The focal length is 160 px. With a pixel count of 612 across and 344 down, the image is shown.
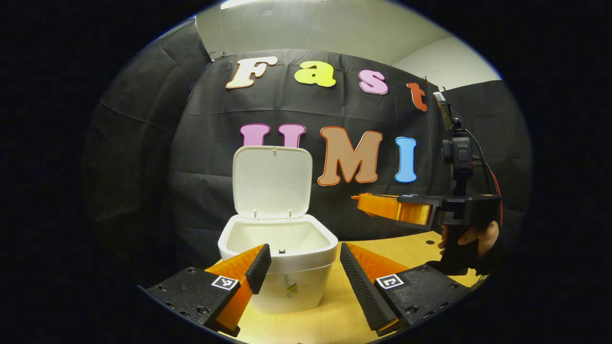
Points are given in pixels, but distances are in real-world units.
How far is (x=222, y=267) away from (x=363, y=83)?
0.981 m

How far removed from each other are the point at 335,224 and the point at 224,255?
64.8cm

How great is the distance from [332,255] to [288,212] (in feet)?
0.582

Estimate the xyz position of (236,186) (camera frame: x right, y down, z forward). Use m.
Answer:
(-0.157, 0.033, 0.319)

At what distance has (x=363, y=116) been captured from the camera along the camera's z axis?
699 mm

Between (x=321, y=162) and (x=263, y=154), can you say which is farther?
(x=321, y=162)

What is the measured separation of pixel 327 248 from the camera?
21.4 cm

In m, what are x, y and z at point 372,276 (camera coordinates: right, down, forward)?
(0.045, 0.079, 0.072)

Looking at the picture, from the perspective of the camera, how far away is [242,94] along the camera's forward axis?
0.655 m

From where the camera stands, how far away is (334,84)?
0.690 m

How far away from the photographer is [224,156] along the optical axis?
66.4 cm

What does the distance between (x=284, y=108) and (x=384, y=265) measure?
758 mm

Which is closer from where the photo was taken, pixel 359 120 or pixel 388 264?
pixel 388 264

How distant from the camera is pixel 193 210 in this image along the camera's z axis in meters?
0.646

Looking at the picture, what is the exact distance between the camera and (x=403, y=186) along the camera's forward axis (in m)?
0.727

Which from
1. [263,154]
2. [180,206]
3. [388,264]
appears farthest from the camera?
[180,206]

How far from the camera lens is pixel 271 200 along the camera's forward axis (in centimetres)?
34.9

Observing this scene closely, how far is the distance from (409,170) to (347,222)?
478mm

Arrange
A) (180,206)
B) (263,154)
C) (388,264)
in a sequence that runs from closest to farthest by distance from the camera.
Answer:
(388,264)
(263,154)
(180,206)

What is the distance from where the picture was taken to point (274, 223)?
0.343 metres

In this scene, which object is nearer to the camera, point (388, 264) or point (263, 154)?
point (388, 264)

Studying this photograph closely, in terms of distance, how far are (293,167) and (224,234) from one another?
223 millimetres

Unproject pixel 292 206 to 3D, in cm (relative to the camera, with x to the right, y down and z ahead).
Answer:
(-3.4, 9.2, 36.5)
